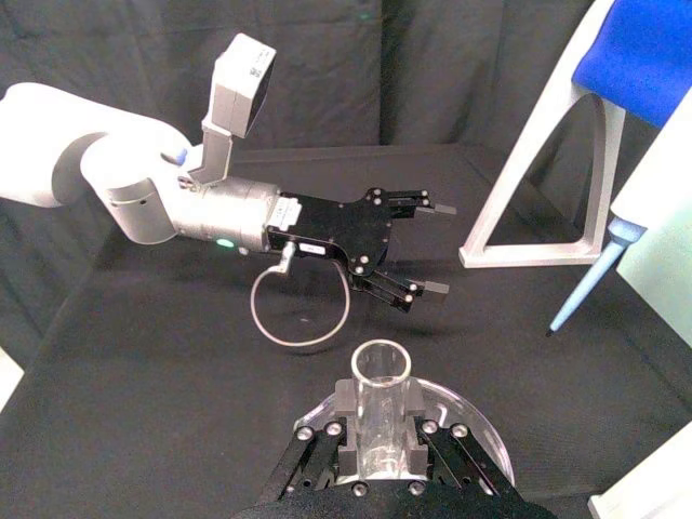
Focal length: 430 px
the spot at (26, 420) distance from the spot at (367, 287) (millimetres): 286
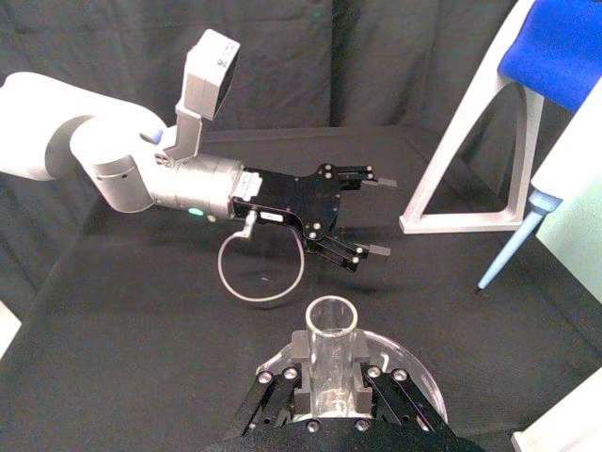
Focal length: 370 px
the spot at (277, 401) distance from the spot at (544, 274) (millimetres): 425
